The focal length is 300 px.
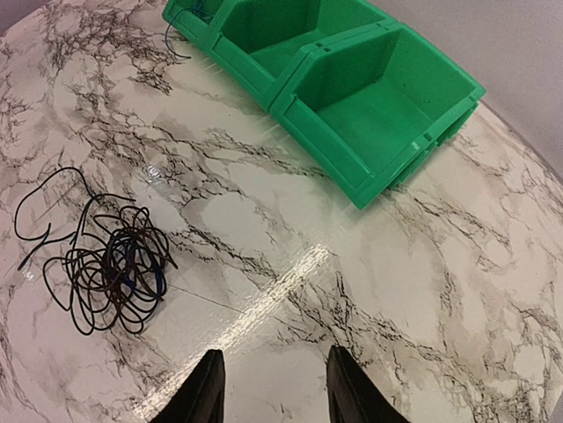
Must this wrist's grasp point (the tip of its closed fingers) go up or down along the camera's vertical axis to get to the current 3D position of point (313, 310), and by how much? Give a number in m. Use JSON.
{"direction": "down", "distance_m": 0.025}

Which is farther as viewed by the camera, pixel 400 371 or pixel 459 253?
pixel 459 253

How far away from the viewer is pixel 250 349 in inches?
8.16

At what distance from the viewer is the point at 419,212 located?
0.862 feet

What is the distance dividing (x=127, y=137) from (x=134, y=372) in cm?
22.2

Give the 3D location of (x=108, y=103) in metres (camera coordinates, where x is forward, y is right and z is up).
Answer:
(0.302, -0.192, 0.122)

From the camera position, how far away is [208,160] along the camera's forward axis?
27.3cm

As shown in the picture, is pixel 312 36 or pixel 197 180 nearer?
pixel 197 180

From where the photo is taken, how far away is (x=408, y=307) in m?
0.225

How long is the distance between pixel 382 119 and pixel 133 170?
0.260 m

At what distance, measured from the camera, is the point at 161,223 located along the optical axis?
24.5cm

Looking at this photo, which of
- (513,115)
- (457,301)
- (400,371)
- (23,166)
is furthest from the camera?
(513,115)

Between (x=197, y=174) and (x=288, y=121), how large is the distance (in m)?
0.093

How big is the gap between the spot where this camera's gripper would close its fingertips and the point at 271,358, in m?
0.126

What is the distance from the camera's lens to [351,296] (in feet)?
0.748

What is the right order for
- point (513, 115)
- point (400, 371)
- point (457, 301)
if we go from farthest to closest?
1. point (513, 115)
2. point (457, 301)
3. point (400, 371)

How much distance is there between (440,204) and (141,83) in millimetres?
354

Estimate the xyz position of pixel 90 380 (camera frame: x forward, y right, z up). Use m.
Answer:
(0.184, -0.146, -0.136)

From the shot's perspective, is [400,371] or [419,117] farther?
[419,117]

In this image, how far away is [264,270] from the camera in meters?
0.234

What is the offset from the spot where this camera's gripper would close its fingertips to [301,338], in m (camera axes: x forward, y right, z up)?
(0.119, 0.019, -0.045)

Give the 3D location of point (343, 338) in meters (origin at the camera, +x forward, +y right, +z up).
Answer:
(0.213, 0.053, -0.098)

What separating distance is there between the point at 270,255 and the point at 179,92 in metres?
0.207

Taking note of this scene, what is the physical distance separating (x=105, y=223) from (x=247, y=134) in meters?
0.158

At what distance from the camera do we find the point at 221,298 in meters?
0.222

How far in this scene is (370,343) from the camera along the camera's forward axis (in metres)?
0.212

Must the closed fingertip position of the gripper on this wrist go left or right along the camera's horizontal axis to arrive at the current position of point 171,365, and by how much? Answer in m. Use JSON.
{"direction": "left", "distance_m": 0.077}
